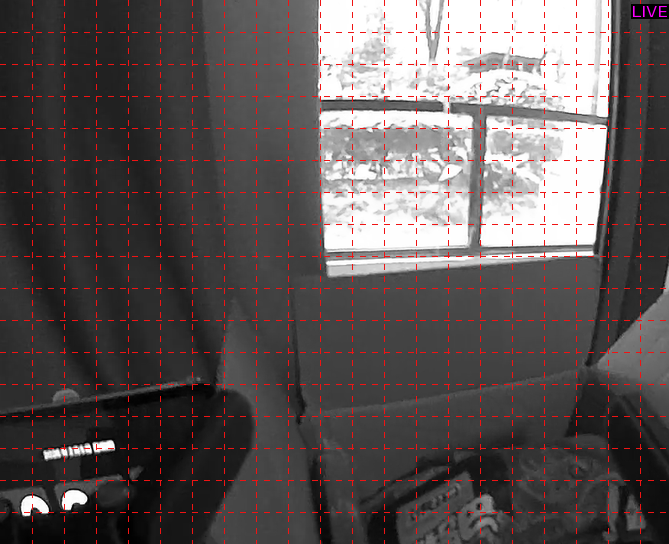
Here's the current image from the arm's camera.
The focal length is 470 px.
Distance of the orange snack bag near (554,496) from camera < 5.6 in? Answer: no
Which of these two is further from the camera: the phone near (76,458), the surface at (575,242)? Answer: the surface at (575,242)
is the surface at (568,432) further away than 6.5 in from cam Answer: yes
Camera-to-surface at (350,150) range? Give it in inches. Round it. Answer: around 71 in
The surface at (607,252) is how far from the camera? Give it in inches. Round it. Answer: around 18 in
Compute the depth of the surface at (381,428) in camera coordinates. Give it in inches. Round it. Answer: around 15 in
